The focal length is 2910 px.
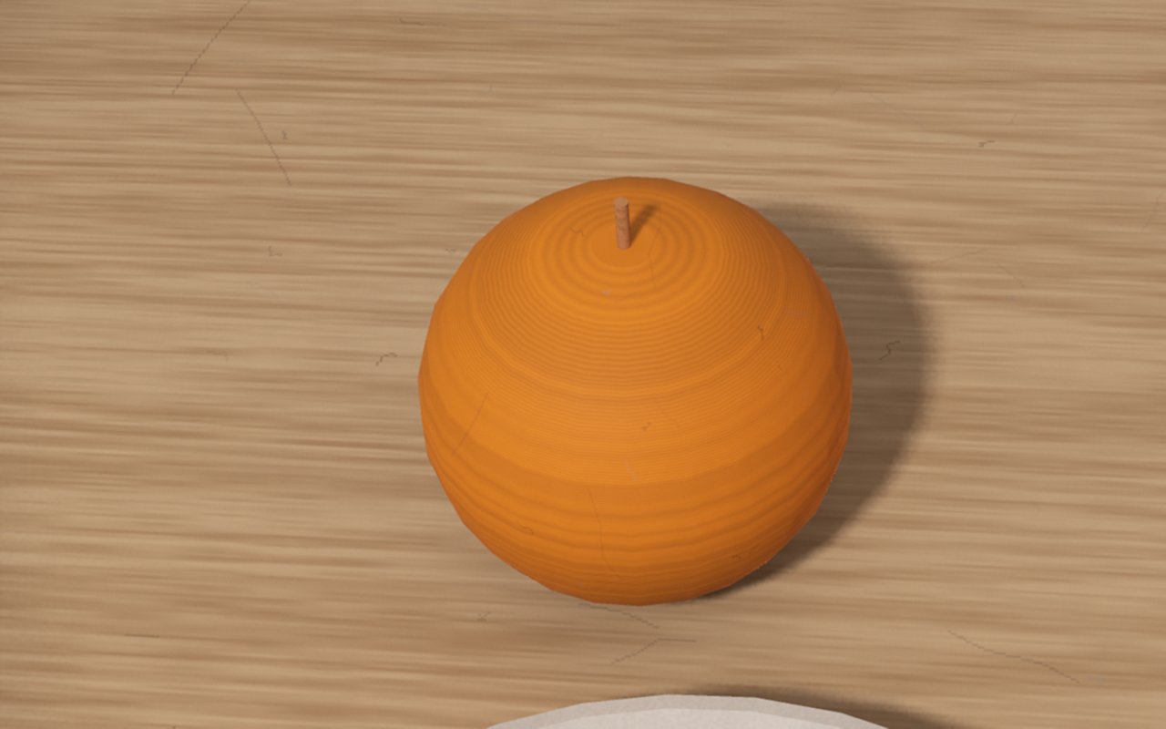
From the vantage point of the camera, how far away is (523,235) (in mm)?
521

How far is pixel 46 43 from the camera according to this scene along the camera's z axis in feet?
2.234

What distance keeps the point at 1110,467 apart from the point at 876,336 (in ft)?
0.189

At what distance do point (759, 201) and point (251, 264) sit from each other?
0.360 feet

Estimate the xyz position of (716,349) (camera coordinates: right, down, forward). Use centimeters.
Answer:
(2.3, -0.3, 50.2)

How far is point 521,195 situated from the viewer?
2.077 feet

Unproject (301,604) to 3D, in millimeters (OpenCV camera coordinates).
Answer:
(-54, 46, 556)

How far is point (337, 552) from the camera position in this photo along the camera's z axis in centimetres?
56.4

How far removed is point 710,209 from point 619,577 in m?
0.068

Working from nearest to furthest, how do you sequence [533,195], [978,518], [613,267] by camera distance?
[613,267], [978,518], [533,195]

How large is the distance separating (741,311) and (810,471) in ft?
0.108

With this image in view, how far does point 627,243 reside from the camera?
51.1cm

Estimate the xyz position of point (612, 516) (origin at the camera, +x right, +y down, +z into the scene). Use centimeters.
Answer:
(0.5, 2.6, 50.5)

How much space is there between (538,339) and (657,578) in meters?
0.049

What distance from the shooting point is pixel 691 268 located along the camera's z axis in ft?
1.670

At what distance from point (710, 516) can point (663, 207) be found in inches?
2.23

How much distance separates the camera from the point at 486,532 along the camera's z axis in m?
0.523

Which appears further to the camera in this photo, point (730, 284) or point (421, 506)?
point (421, 506)

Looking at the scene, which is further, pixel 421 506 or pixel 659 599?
pixel 421 506

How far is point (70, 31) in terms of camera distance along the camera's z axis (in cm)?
68.4

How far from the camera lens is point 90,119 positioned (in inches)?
26.00

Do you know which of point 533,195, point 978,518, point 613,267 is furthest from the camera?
point 533,195
